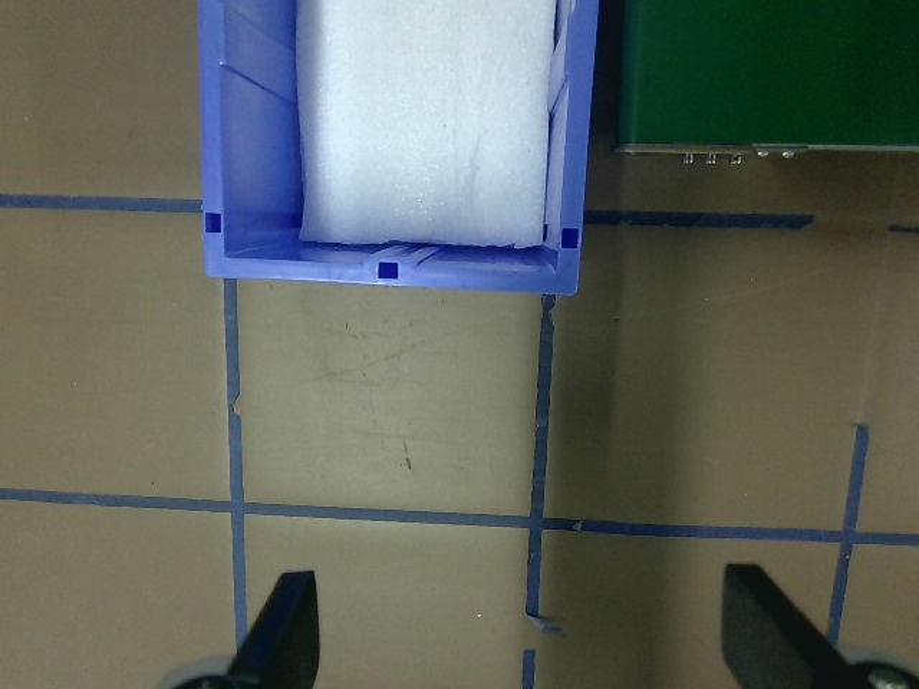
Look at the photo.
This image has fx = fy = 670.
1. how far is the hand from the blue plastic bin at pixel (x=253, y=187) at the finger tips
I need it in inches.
12.0
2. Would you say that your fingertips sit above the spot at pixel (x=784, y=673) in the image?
yes
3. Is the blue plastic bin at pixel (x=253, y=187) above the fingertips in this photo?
yes
